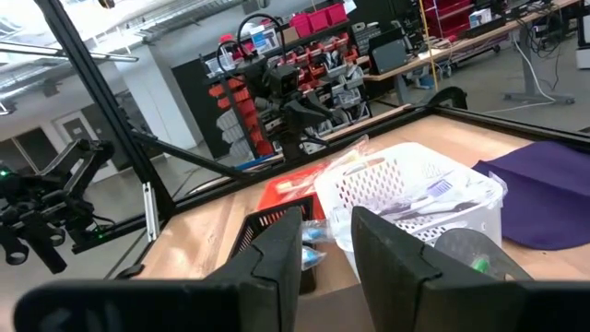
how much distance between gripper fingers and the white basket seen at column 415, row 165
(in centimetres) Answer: 33.3 centimetres
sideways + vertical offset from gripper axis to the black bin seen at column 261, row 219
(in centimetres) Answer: Left 6.6 centimetres and down 18.3 centimetres
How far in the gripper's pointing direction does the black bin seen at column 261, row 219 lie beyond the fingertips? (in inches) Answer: 12.1 inches
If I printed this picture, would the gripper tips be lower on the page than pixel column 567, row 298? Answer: No
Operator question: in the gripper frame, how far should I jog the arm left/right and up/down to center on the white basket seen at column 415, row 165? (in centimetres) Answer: Right 15.1 centimetres and down 8.5 centimetres
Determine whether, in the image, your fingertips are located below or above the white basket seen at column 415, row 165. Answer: Below
